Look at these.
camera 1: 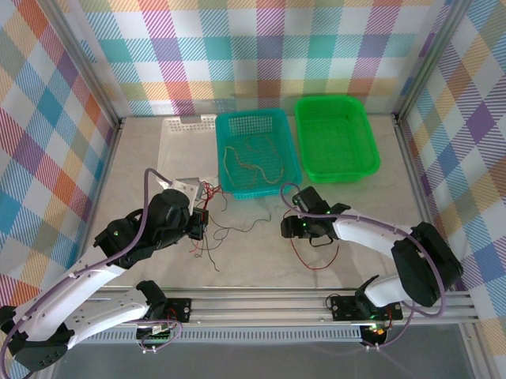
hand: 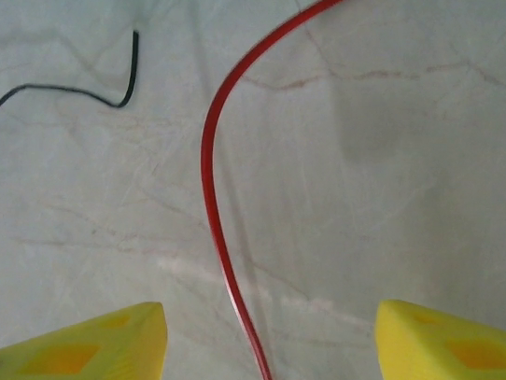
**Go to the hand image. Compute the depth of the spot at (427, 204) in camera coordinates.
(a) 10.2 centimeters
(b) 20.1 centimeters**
a

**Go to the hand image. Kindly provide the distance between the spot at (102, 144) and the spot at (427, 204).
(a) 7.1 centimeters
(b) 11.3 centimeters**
b

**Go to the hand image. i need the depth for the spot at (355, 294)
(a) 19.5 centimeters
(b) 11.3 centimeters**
b

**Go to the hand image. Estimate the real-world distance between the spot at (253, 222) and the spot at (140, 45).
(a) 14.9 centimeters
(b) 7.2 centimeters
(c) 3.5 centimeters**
b

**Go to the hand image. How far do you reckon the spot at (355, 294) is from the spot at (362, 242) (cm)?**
1.7 centimeters

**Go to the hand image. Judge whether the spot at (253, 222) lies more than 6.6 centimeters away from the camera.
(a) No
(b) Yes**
b

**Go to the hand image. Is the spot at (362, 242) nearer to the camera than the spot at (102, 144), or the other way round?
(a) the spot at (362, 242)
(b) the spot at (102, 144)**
a

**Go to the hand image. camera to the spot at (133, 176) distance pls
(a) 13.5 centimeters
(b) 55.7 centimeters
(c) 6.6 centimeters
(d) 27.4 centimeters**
a

